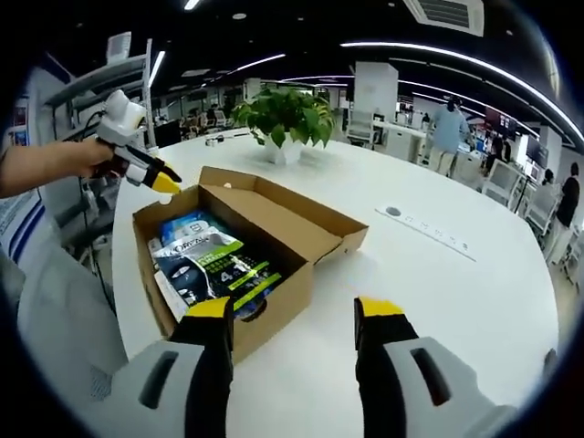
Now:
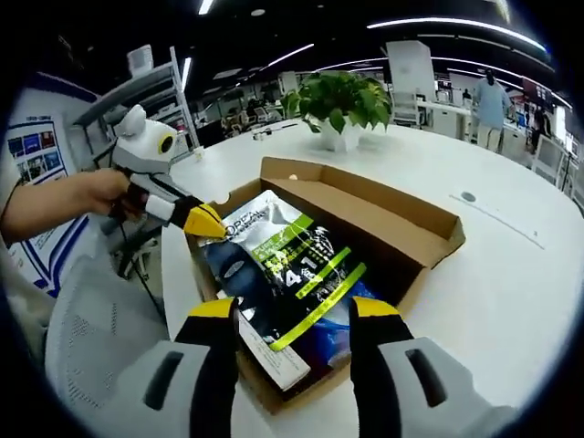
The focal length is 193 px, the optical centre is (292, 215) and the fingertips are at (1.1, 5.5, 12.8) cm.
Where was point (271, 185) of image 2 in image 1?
[206, 192]
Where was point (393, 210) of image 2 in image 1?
[310, 219]
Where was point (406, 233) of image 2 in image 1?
[309, 236]
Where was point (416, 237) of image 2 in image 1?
[318, 240]
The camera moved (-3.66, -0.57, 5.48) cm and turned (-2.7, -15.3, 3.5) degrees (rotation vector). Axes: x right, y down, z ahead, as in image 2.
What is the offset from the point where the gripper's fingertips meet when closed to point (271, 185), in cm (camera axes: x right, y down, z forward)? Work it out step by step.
Same point in image 1: (206, 192)
Lens distortion: too large to triangulate
Depth by eye: about 30.5 cm
Right of the camera = (x - centre x) * depth / focal length = (271 - 292) * 30.5 / 193 = -3.3 cm
Down from the camera = (y - centre y) * depth / focal length = (185 - 215) * 30.5 / 193 = -4.7 cm
Offset = (right, down, depth) - fingertips = (-3.3, -4.7, 30.5) - (1.1, 5.5, 12.8) = (-4.4, -10.2, 17.7) cm
If I closed now, would that point be between the fingertips? no
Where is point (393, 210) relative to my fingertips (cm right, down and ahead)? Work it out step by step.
Same point in image 1: (310, 219)
Lens distortion: too large to triangulate
Depth by eye: about 28.8 cm
Right of the camera: about 16.7 cm
Down from the camera: about -0.9 cm
Offset = (right, down, depth) - fingertips = (16.7, -0.9, 28.8) - (1.1, 5.5, 12.8) = (15.6, -6.4, 16.0) cm
If I closed now, would that point be between the fingertips? no
